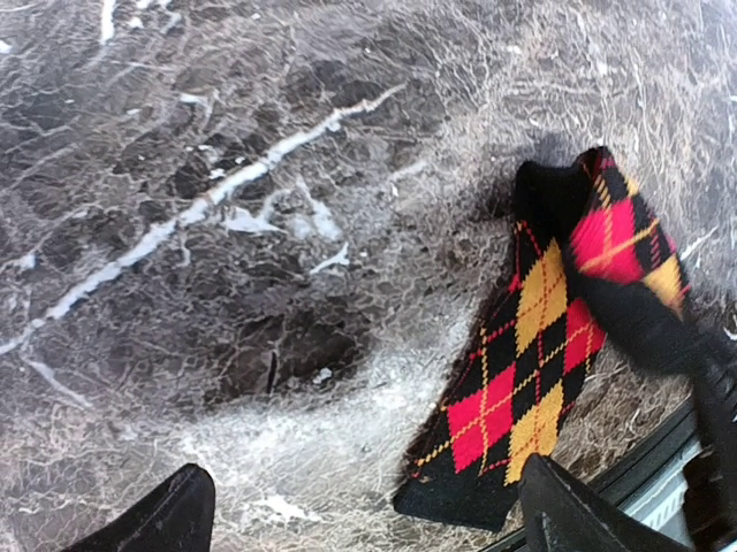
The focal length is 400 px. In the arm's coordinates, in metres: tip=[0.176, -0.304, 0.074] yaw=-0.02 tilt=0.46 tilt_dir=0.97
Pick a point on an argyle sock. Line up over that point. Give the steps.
Argyle sock: at (536, 339)
Going straight down, the gripper lands at: (322, 401)
Error right in the picture: about 0.099 m
Error up in the picture: about 0.018 m
Picture right, in the arm's axes = (cos(yaw), sin(yaw)) = (cos(-0.02), sin(-0.02)) = (1.000, -0.020)
Picture up, in the arm's axes = (-sin(yaw), cos(yaw)) = (0.020, 1.000)
Move = error right * picture right + error up * picture up = 0.099 * (1.000, -0.020) + 0.018 * (0.020, 1.000) = (0.099, 0.016) m
New position = tip + move = (0.176, -0.304) + (0.099, 0.016) = (0.275, -0.288) m
Length of the move = sqrt(0.099^2 + 0.016^2) = 0.100 m
Lined up to begin with (within 0.02 m)? 0.100 >= 0.02, so no
